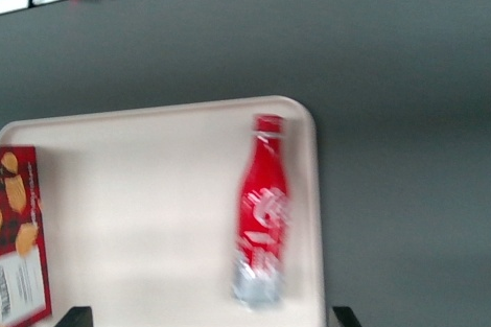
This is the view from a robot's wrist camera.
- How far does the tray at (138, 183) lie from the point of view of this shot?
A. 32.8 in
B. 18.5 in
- B.
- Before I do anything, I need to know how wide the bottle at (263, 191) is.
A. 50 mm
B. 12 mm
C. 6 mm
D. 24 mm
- A.
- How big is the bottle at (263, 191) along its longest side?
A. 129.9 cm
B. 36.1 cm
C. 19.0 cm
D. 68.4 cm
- C.
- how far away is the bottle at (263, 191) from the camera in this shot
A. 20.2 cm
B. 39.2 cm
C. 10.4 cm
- B.
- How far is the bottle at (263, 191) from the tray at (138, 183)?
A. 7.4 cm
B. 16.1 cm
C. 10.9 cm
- B.
